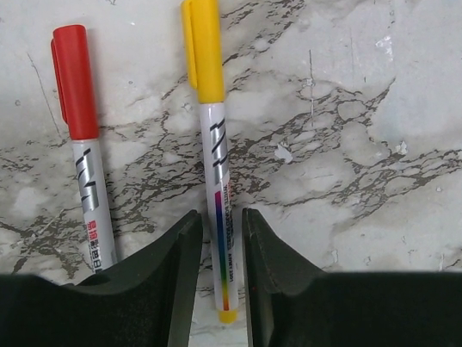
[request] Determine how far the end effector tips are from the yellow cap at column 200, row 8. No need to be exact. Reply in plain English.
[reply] It's 8 cm.
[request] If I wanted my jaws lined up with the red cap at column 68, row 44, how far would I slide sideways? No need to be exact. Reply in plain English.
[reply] About 5 cm to the left.
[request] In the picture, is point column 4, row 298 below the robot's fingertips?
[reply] Yes.
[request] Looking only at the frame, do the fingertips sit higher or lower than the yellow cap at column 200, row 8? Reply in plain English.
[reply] The fingertips are lower in the frame.
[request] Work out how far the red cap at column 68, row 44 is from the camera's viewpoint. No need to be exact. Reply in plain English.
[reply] About 12 cm.
